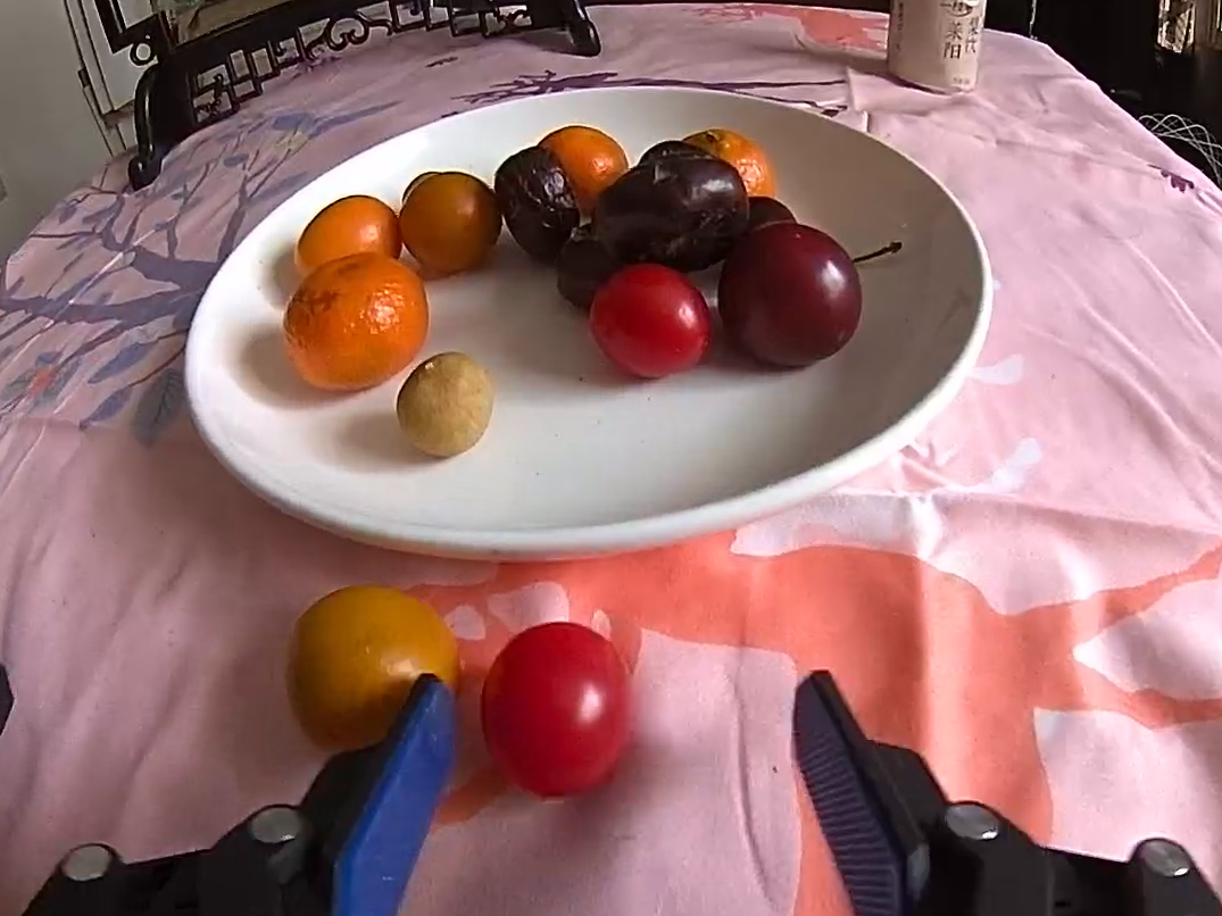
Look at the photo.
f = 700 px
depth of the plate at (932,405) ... 0.139 m
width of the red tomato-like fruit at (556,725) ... 0.027 m
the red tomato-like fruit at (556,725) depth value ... 0.116 m
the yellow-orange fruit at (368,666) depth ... 0.121 m
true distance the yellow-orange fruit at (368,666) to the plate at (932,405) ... 0.126 m
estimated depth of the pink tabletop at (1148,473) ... 0.161 m
